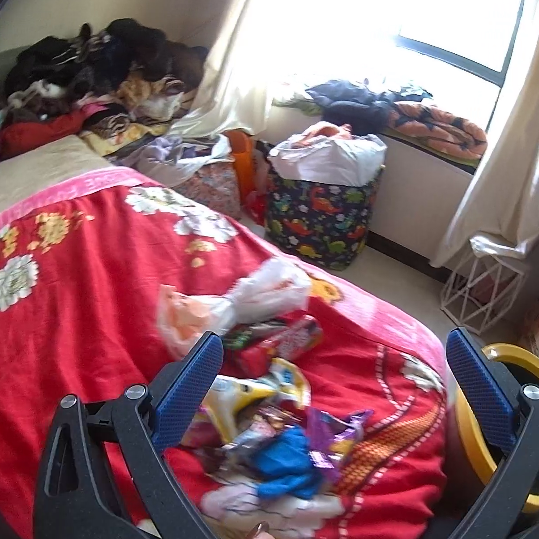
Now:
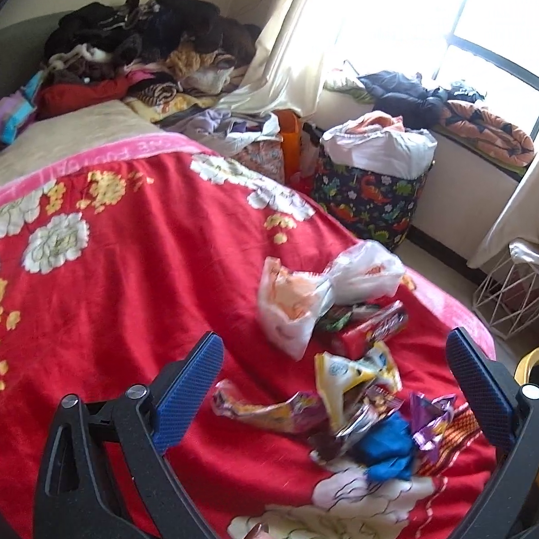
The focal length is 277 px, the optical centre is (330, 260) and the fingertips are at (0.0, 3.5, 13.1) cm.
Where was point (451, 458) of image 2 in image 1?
[374, 475]
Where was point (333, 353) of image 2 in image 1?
[228, 371]
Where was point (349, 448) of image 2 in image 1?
[237, 463]
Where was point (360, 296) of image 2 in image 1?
[266, 313]
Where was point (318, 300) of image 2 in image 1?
[215, 320]
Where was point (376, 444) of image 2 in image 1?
[268, 460]
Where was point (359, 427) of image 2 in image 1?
[244, 443]
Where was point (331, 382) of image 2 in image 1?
[215, 399]
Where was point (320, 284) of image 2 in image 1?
[217, 305]
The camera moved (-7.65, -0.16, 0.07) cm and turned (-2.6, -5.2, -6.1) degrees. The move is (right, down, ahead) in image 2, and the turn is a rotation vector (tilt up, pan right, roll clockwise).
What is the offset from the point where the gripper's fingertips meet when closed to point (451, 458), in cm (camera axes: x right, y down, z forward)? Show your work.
In image 1: (374, 475)
Lens distortion: too large to triangulate
Estimated depth ≈ 18.7 cm
Right of the camera ≈ 11.1 cm
Down from the camera ≈ 18.2 cm
From the fingertips = (right, down, depth) - fingertips = (11.1, 18.2, 18.7) - (0.0, 3.5, 13.1) = (11.1, 14.7, 5.6) cm
If I closed now, would that point be between the fingertips? no
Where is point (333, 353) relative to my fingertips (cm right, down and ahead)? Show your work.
In image 1: (228, 371)
Lens distortion: too large to triangulate
Estimated depth ≈ 23.9 cm
Right of the camera ≈ 0.2 cm
Down from the camera ≈ 8.4 cm
From the fingertips = (right, down, depth) - fingertips = (0.2, 8.4, 23.9) - (0.0, 3.5, 13.1) = (0.2, 4.9, 10.8) cm
If I closed now, would that point be between the fingertips? no
